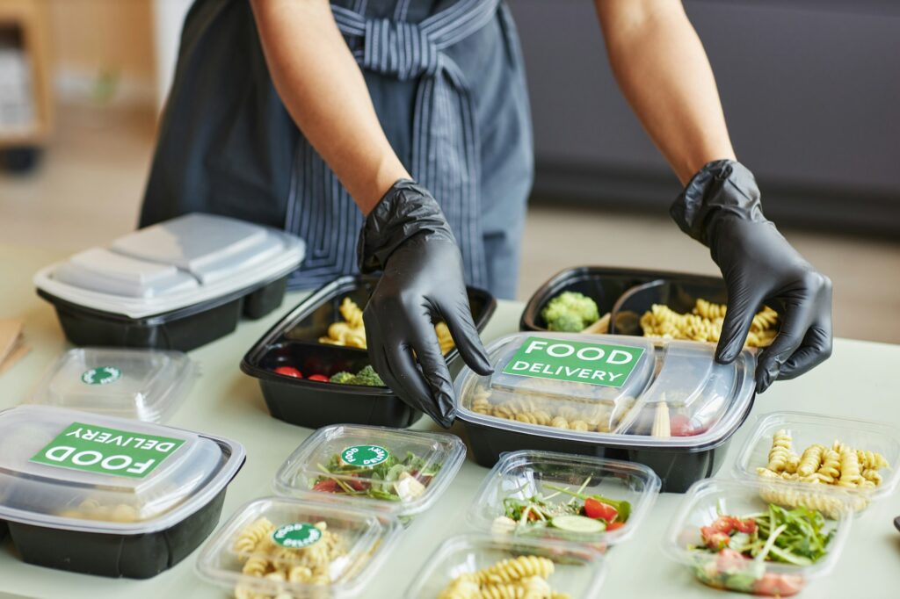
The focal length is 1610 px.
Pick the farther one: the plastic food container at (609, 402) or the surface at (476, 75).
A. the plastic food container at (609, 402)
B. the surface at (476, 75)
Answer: B
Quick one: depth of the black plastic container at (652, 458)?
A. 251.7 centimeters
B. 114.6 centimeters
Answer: B
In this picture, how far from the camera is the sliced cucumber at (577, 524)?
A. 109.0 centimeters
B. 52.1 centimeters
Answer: A
